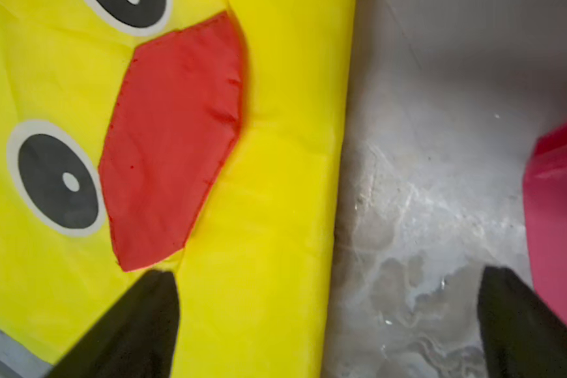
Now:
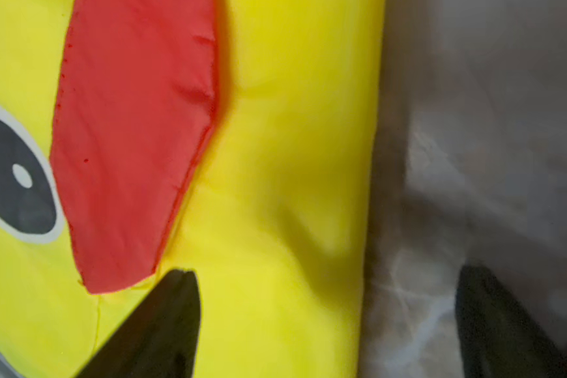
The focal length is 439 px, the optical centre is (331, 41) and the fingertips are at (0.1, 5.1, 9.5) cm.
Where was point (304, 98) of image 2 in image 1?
[299, 121]
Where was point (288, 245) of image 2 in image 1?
[284, 222]
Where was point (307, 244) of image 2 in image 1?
[297, 220]
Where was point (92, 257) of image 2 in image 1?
[130, 241]
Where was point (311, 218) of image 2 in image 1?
[301, 201]
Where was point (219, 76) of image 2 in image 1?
[242, 106]
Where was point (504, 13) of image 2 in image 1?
[416, 68]
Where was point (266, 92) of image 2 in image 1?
[273, 116]
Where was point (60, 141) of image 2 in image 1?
[109, 153]
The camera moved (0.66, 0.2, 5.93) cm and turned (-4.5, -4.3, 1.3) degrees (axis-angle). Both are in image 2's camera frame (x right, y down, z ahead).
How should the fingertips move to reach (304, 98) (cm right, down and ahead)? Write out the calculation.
In image 1: (299, 121)
Lens distortion: small
Corrected for the turn = (299, 121) rotated by (4.5, 4.3, -1.3) degrees = (334, 86)
Disparity in x = 334 − 304 = 30 px
Pixels from centre = 334 − 331 = 3 px
Depth = (focal length × move right − pixels from centre × move ahead) / disparity = (439 × 0.66 − 3 × 5.93) / 30 = (289.74 − 17.79) / 30 = 271.95 / 30 = 9.1 cm
Right of the camera = (x − centre x) × depth / focal length = (304 − 331) × 9.1 / 439 = -0.6 cm
Down from the camera = (y − centre y) × depth / focal length = (98 − 41) × 9.1 / 439 = 1.2 cm
From the fingertips = (right, down, depth) − fingertips = (-0.6, 1.2, 9.1) − (0.1, 5.1, 9.5) = (-0.7, -3.9, -0.4) cm
Is that point where the fingertips would close? no
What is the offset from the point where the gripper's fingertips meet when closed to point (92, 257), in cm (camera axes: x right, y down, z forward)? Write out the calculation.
In image 1: (130, 241)
Lens distortion: small
Corrected for the turn = (130, 241) rotated by (4.5, 4.3, -1.3) degrees = (178, 199)
Disparity in x = 178 − 92 = 86 px
Pixels from centre = 178 − 331 = -153 px
Depth = (focal length × move right − pixels from centre × move ahead) / disparity = (439 × 0.66 − (-153) × 5.93) / 86 = (289.74 − (-907.29)) / 86 = 1197.03 / 86 = 13.9 cm
Right of the camera ≈ -7.5 cm
Down from the camera ≈ 6.5 cm
From the fingertips = (right, down, depth) − fingertips = (-7.5, 6.5, 13.9) − (0.1, 5.1, 9.5) = (-7.6, 1.4, 4.4) cm
Is that point where the fingertips would close? no
